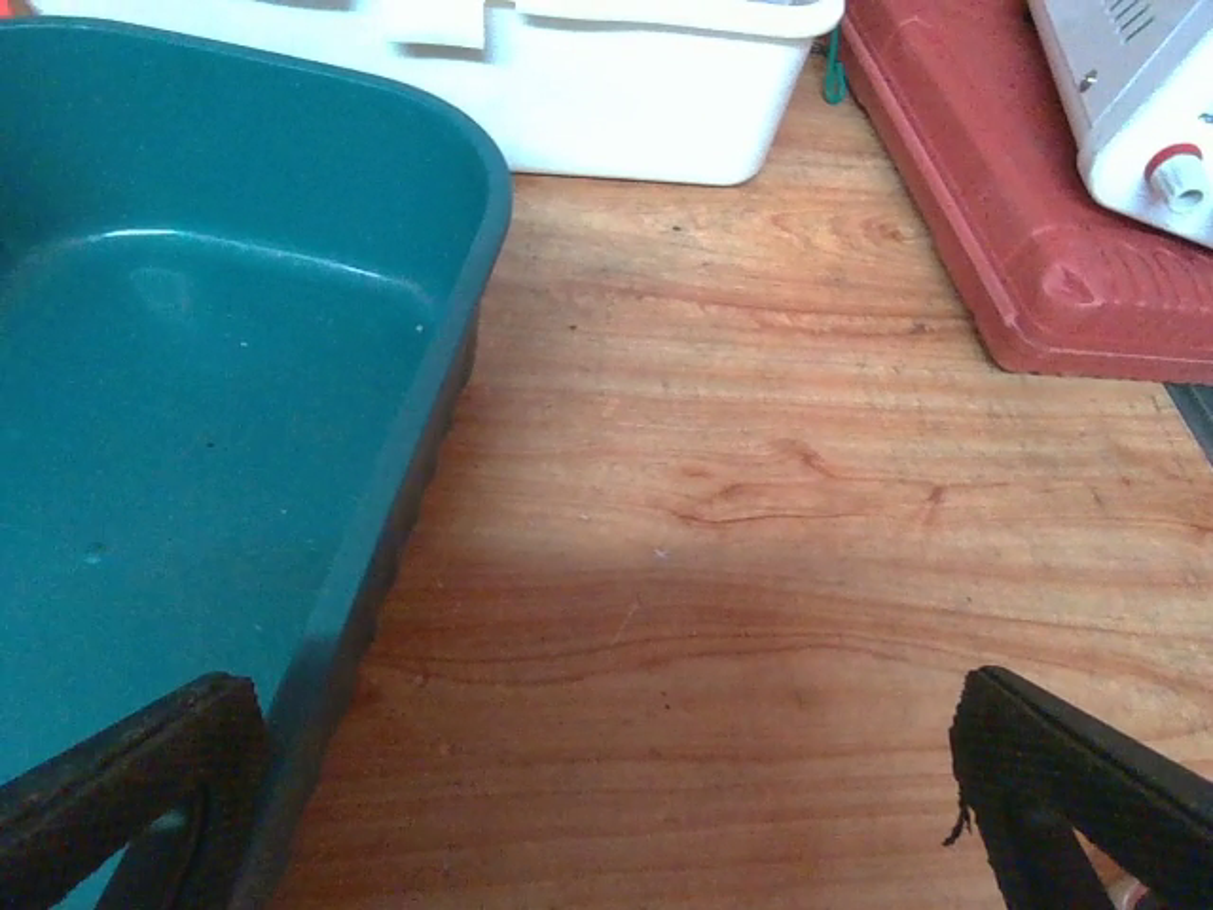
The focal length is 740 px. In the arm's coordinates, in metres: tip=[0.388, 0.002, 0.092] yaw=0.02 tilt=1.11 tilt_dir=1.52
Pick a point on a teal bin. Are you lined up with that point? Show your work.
Teal bin: at (251, 241)
Where the gripper would land, going straight down: (559, 819)
Error right in the picture ~ -0.108 m
Error up in the picture ~ 0.161 m
Picture right, in the arm's axes = (cos(yaw), sin(yaw)) = (cos(0.02), sin(0.02)) = (1.000, 0.020)
Picture up, in the arm's axes = (-sin(yaw), cos(yaw)) = (-0.020, 1.000)
Move = error right * picture right + error up * picture up = -0.108 * (1.000, 0.020) + 0.161 * (-0.020, 1.000) = (-0.111, 0.159) m
Goal = tip + move = (0.388, 0.002) + (-0.111, 0.159) = (0.277, 0.161) m
Distance to move = sqrt((-0.111)**2 + 0.159**2) = 0.194 m
Lined up (within 0.02 m)? 0.194 >= 0.02, so no
